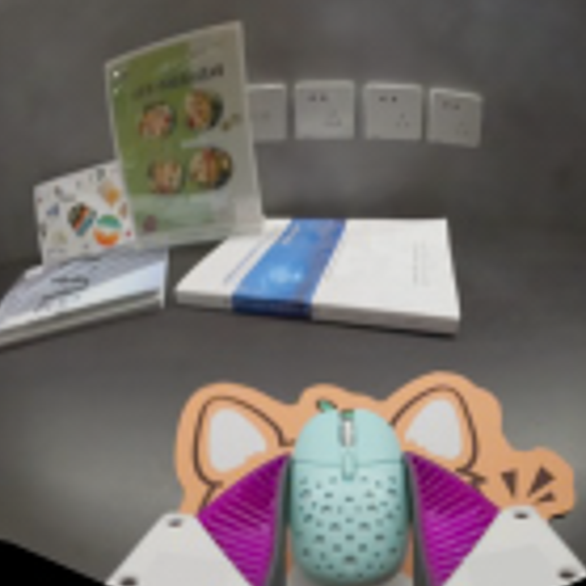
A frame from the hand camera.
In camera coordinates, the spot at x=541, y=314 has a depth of 13.5 inches.
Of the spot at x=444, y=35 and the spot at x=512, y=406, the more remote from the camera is the spot at x=444, y=35.
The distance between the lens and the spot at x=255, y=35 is 18.0 inches.
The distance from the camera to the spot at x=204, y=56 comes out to 16.2 inches.
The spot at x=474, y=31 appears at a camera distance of 16.5 inches.
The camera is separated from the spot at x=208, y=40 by 15.7 inches.
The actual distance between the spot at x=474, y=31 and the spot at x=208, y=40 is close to 15.9 inches.
